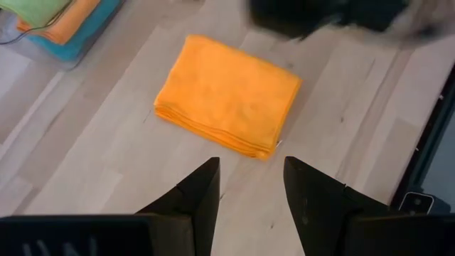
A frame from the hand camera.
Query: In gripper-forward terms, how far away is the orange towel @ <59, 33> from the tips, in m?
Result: About 0.247 meters.
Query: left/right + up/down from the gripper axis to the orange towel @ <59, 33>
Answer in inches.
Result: The gripper should go 9.8 inches left and 2.9 inches up.
